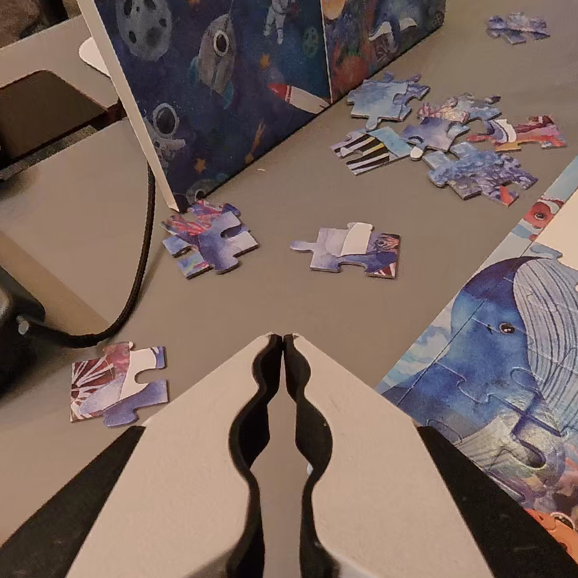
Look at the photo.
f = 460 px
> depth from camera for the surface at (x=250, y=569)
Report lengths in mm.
63 mm
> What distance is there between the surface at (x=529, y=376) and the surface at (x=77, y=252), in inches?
10.2 in
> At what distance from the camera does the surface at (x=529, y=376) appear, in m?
0.214 m
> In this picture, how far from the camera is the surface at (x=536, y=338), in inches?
9.0 in
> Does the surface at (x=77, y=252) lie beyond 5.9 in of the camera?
yes
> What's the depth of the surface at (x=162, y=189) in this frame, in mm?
299 mm
